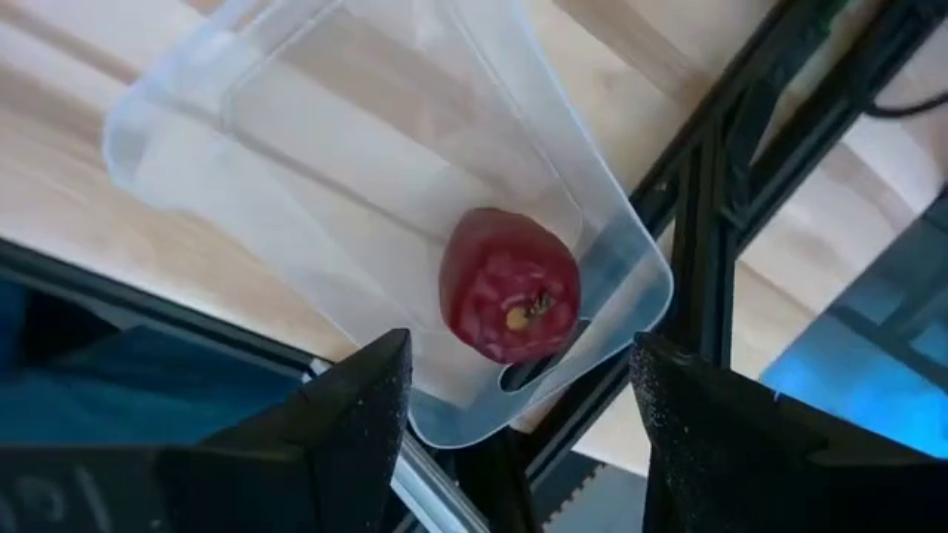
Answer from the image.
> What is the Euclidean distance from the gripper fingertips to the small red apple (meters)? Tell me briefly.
It measures 0.085m.
